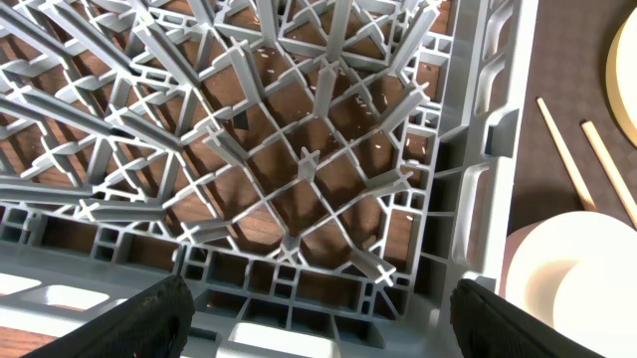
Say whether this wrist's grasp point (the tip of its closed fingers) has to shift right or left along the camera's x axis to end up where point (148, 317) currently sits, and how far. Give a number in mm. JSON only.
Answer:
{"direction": "left", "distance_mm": 40}

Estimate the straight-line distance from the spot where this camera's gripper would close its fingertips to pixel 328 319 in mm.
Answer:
162

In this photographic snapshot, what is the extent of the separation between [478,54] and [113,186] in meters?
0.287

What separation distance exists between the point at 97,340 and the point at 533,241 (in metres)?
0.246

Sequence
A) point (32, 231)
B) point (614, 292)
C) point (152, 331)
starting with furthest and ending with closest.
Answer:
point (32, 231) → point (614, 292) → point (152, 331)

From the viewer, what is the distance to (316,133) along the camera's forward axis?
266 millimetres

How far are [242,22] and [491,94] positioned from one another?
0.204 meters

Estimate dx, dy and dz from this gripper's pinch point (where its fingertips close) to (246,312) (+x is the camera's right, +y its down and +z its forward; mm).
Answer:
(-50, 57, 124)

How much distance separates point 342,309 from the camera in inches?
9.77

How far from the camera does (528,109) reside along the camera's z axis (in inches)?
11.06

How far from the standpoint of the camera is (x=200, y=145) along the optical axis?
0.856 feet

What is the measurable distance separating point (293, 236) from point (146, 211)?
10.6cm

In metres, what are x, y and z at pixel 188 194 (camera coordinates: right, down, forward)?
(-0.101, 0.011, 0.246)

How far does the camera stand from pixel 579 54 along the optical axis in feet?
0.954

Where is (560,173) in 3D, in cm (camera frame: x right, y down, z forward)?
(20.7, -0.5, 27.6)

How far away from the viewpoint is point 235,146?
0.231 m

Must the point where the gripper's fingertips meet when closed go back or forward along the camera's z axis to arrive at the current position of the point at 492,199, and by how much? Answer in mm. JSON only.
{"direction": "forward", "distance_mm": 79}

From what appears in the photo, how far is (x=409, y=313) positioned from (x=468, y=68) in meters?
0.187

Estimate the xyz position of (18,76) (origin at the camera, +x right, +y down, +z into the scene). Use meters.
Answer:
(-0.237, -0.081, 0.251)

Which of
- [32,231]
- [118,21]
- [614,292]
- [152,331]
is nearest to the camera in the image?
[152,331]

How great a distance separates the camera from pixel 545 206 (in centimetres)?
27.1

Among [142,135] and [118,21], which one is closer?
[142,135]

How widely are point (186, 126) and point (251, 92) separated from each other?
2.48 inches

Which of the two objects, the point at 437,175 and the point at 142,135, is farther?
the point at 437,175

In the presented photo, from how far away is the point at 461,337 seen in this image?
90 millimetres

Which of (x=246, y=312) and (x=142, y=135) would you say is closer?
(x=142, y=135)

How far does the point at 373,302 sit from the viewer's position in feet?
0.806
